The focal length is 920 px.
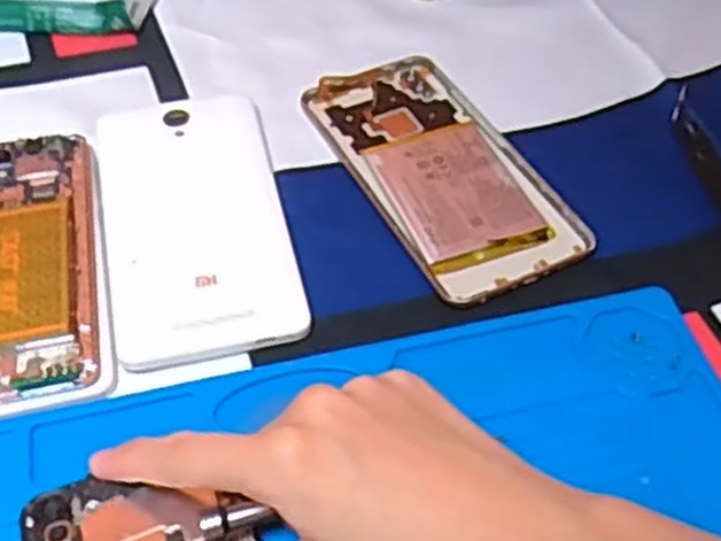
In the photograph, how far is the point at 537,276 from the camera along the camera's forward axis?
1.256 feet

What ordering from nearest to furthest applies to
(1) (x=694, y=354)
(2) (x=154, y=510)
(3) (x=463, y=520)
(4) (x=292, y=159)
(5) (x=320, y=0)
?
(3) (x=463, y=520), (2) (x=154, y=510), (1) (x=694, y=354), (4) (x=292, y=159), (5) (x=320, y=0)

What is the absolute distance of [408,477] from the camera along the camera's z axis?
0.860ft

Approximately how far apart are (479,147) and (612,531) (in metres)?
0.218

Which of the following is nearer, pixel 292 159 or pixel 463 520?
pixel 463 520

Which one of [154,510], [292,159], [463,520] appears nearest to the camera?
[463,520]

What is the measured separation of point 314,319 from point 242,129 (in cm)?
11.9

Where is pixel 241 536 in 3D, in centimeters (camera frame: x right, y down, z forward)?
(-3.9, 8.7, 30.1)

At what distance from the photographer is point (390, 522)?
0.257m

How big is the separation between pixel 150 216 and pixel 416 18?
0.205 m

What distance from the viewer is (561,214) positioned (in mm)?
402

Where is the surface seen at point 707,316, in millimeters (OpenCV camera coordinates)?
(141, 19, 371)

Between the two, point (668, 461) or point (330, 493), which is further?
point (668, 461)

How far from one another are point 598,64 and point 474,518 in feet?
0.980

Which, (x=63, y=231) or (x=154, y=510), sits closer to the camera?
(x=154, y=510)

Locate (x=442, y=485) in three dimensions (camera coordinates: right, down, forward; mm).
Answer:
(23, 61, 262)

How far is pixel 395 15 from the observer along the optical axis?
0.517 metres

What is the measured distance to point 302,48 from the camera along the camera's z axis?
19.49 inches

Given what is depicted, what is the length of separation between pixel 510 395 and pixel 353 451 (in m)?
0.098

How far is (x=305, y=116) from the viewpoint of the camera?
1.472 ft

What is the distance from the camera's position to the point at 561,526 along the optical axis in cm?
25.8

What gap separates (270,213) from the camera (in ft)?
1.324
